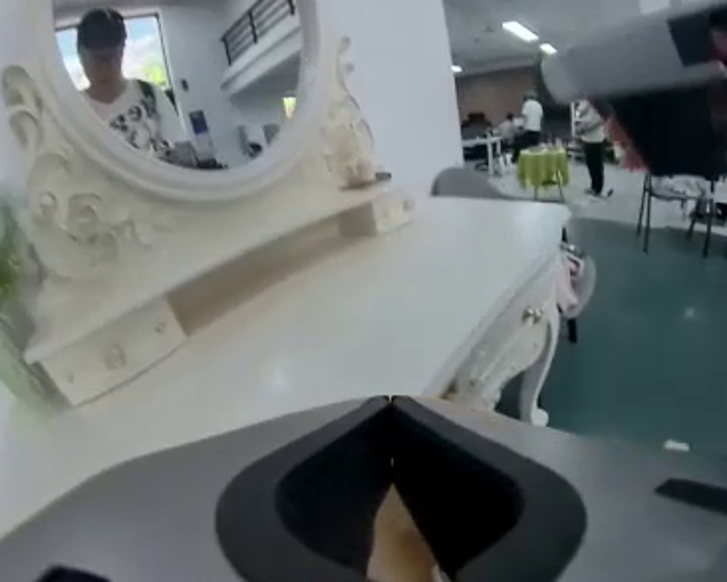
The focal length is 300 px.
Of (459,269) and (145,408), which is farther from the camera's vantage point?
(459,269)

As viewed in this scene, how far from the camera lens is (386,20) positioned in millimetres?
607

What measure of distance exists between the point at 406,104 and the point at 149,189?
2.249ft

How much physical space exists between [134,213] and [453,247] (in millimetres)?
502

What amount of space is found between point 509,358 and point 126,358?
524mm

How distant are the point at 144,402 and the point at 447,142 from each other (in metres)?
1.09

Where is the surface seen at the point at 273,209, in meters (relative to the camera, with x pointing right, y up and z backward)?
(-0.168, 0.147, -0.530)

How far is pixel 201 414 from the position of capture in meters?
0.28

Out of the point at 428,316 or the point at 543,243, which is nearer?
the point at 428,316

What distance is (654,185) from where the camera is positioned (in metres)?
1.37

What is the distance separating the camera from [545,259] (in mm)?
425

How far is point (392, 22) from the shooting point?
623 millimetres

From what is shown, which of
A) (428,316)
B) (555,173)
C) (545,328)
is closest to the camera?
(428,316)

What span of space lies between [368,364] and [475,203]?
550mm

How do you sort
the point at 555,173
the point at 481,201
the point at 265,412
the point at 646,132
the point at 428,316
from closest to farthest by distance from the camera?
1. the point at 646,132
2. the point at 265,412
3. the point at 428,316
4. the point at 481,201
5. the point at 555,173

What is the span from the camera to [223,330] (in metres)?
0.40

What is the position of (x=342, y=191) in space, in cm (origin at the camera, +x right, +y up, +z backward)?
(-4.6, 20.9, -61.0)

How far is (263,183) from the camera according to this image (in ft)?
1.63

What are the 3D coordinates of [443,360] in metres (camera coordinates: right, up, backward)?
(0.077, -0.069, -0.284)

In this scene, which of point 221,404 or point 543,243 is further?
point 543,243

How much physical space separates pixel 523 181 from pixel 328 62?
3.91 m

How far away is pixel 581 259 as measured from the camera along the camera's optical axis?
2.601 ft

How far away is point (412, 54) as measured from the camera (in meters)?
0.72
